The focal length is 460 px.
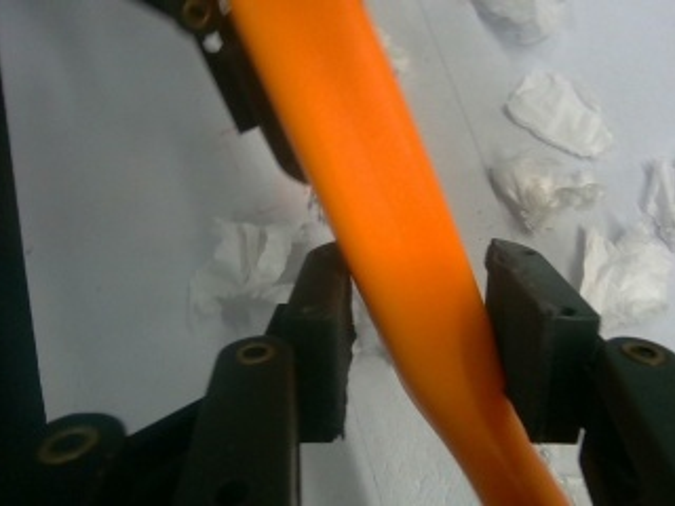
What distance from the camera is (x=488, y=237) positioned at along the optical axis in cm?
20.5

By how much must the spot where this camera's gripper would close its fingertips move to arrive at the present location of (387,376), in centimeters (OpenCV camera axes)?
(0.1, 4.4, 7.4)

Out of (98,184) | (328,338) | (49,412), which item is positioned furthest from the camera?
(98,184)

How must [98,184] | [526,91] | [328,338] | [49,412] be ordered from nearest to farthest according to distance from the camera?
[328,338]
[49,412]
[98,184]
[526,91]

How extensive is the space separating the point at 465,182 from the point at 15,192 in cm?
20.3

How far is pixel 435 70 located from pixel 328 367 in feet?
0.65

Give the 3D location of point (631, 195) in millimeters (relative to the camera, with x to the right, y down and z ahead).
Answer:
(146, -29, 214)

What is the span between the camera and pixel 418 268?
83 millimetres

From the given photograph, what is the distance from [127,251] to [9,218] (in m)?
0.06

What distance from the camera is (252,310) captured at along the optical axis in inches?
7.44

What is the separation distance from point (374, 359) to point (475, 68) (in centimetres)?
15.5

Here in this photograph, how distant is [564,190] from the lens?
20.2 cm

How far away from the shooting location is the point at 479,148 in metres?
0.22

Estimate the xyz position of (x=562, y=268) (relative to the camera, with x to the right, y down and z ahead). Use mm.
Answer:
(103, 7, 201)

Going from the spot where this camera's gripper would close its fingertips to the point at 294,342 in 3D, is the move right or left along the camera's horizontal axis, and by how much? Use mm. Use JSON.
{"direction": "left", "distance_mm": 26}

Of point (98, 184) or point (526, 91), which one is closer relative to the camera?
point (98, 184)

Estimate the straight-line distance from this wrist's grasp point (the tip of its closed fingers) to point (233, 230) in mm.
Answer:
108

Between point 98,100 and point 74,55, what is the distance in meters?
0.03

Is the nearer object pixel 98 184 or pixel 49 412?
pixel 49 412

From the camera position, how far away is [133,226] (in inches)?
7.73

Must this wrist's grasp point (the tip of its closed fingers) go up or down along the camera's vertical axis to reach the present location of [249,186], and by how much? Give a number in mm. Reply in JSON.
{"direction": "up", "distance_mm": 35}

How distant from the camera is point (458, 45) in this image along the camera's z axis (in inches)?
9.17

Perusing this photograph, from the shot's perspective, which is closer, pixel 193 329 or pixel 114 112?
pixel 193 329

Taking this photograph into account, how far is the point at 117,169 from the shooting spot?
0.20m

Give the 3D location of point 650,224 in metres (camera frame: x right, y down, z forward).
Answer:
(0.152, -0.014, 0.209)

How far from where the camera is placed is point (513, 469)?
8.8cm

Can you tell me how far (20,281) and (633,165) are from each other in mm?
290
